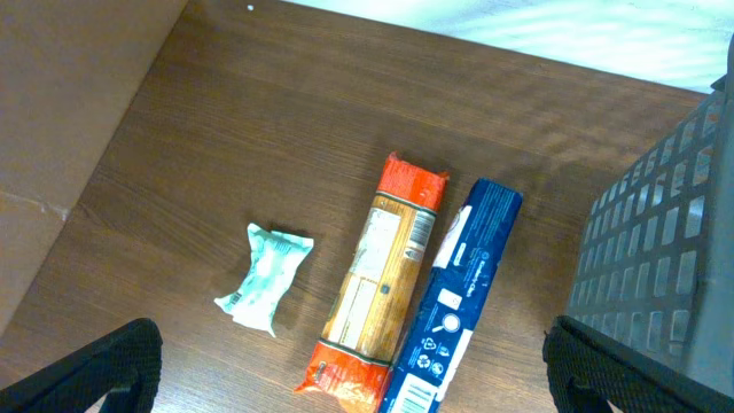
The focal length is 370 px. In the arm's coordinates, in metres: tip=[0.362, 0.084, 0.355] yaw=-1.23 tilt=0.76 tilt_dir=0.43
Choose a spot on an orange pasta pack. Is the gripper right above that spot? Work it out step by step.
Orange pasta pack: pixel (358, 342)
Spot straight below the gripper: (392, 327)
Gap right in the picture ≈ -0.038 m
Gap up in the picture ≈ -0.016 m
Picture right, in the arm's axes = (cos(yaw), sin(yaw)) = (cos(-1.23), sin(-1.23)) = (0.334, -0.942)
Picture up, in the arm's axes = (-sin(yaw), cos(yaw)) = (0.942, 0.334)
Move = gap right · picture right + gap up · picture up = -0.038 · (0.334, -0.942) + (-0.016) · (0.942, 0.334) = (-0.028, 0.030) m
Target = tip + move = (0.362, 0.084) + (-0.028, 0.030) = (0.334, 0.114) m
Length of the move = √((-0.028)² + 0.030²) = 0.041 m
Lined up (within 0.02 m)? 0.041 ≥ 0.02, so no
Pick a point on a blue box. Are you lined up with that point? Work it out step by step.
Blue box: pixel (475, 240)
Spot straight below the gripper: (392, 327)
Gap right in the picture ≈ 0.089 m
Gap up in the picture ≈ 0.088 m
Picture right, in the arm's axes = (cos(yaw), sin(yaw)) = (cos(-1.23), sin(-1.23)) = (0.334, -0.942)
Picture up, in the arm's axes = (-sin(yaw), cos(yaw)) = (0.942, 0.334)
Move = gap right · picture right + gap up · picture up = 0.089 · (0.334, -0.942) + 0.088 · (0.942, 0.334) = (0.113, -0.054) m
Target = tip + move = (0.362, 0.084) + (0.113, -0.054) = (0.475, 0.030) m
Length of the move = √(0.113² + (-0.054)²) = 0.125 m
Lined up (within 0.02 m)? 0.125 ≥ 0.02, so no
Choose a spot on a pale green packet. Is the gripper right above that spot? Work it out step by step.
Pale green packet: pixel (281, 250)
Spot straight below the gripper: (392, 327)
Gap right in the picture ≈ -0.131 m
Gap up in the picture ≈ 0.087 m
Picture right, in the arm's axes = (cos(yaw), sin(yaw)) = (cos(-1.23), sin(-1.23)) = (0.334, -0.942)
Picture up, in the arm's axes = (-sin(yaw), cos(yaw)) = (0.942, 0.334)
Move = gap right · picture right + gap up · picture up = -0.131 · (0.334, -0.942) + 0.087 · (0.942, 0.334) = (0.038, 0.152) m
Target = tip + move = (0.362, 0.084) + (0.038, 0.152) = (0.400, 0.236) m
Length of the move = √(0.038² + 0.152²) = 0.157 m
Lined up (within 0.02 m)? 0.157 ≥ 0.02, so no
